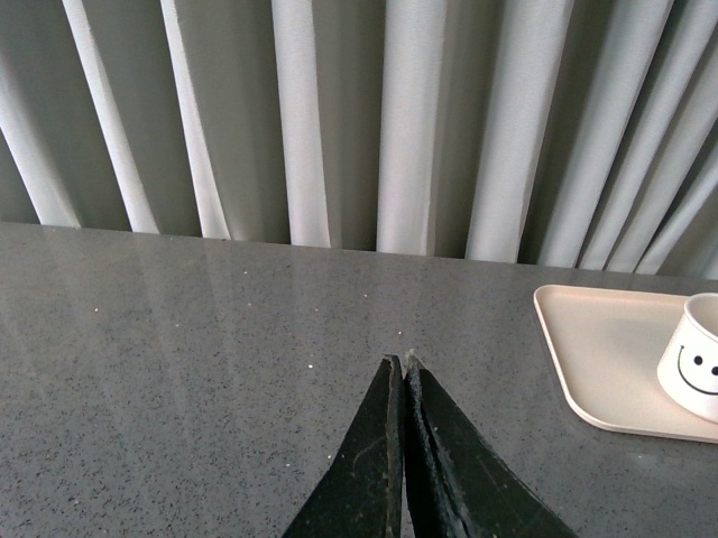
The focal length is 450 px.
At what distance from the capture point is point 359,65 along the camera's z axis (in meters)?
0.546

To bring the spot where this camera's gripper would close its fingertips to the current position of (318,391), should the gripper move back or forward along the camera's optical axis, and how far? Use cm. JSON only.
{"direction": "forward", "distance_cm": 32.1}

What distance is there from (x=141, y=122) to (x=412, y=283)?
1.392 ft

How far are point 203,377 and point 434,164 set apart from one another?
371 millimetres

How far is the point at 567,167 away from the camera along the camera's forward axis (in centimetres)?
56.9

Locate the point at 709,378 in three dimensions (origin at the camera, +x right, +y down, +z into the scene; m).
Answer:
(0.305, 0.089, 0.385)

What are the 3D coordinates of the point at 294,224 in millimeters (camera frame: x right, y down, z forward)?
(-93, -75, 659)

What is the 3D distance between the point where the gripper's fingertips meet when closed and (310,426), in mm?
311

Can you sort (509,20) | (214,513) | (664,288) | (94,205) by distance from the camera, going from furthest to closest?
(94,205) → (664,288) → (509,20) → (214,513)

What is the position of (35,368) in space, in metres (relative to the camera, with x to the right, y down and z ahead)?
(-0.322, 0.093, 0.442)

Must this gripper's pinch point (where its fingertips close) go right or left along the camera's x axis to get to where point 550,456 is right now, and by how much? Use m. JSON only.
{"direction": "right", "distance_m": 0.150}

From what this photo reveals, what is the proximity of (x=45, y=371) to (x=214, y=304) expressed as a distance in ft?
0.592

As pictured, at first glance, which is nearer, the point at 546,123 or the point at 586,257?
the point at 546,123

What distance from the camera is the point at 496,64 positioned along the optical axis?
20.20 inches

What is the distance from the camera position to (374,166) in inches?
24.77

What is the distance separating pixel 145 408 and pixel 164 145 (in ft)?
1.301

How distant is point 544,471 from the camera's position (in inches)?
14.02

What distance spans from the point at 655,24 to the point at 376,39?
0.289m

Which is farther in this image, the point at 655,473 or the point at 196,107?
the point at 196,107

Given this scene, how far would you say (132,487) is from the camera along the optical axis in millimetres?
335

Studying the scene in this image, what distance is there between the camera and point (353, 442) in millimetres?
71

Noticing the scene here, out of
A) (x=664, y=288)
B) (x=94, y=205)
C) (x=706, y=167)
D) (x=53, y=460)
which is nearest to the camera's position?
(x=53, y=460)

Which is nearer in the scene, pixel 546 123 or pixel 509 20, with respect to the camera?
pixel 509 20

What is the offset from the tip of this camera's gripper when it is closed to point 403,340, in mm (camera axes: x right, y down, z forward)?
(41, 49, 390)

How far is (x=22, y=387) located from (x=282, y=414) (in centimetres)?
25.2

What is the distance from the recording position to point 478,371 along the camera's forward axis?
0.451 meters

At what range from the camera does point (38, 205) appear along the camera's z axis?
2.280 ft
